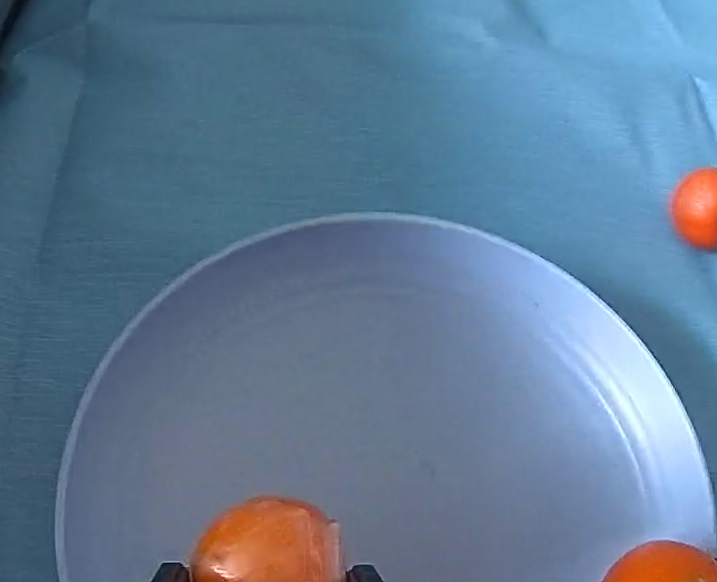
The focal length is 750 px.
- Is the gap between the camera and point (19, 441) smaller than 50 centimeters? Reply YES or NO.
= YES
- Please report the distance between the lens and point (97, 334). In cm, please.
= 24.2
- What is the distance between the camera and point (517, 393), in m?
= 0.240
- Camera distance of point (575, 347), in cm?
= 24.7
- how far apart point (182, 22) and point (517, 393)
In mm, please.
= 233
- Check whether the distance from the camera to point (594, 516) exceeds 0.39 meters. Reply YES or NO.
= NO
